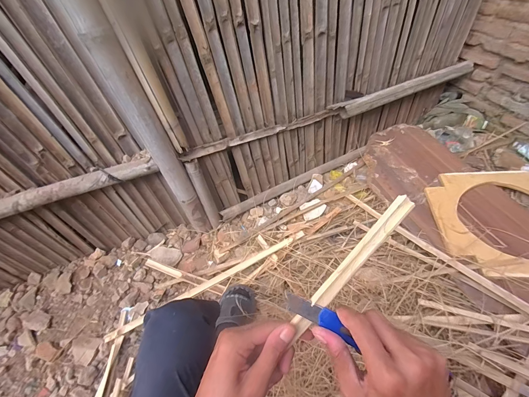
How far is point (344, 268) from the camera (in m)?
0.266
